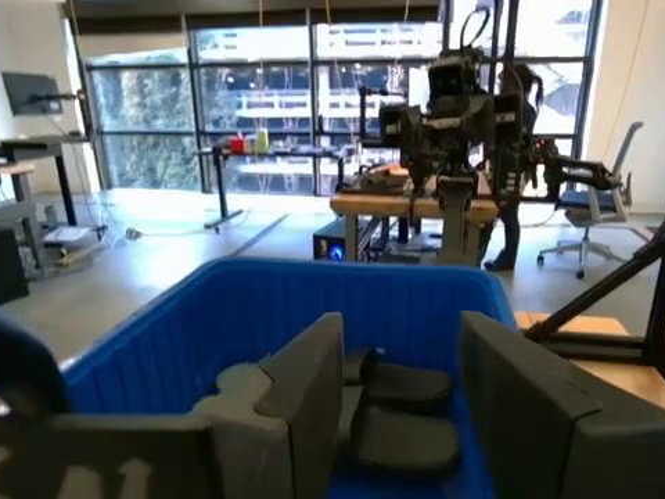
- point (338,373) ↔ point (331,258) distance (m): 2.78
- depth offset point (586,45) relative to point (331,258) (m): 1.37
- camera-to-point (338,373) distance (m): 0.09
